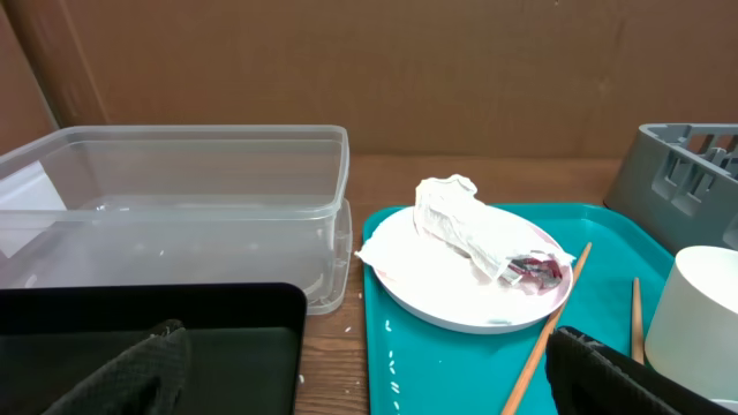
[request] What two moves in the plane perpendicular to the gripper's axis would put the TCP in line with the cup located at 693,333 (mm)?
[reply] You'd move 202 millimeters right and 99 millimeters down.
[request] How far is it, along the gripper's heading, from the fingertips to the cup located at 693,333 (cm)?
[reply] Around 10.3 centimeters forward.
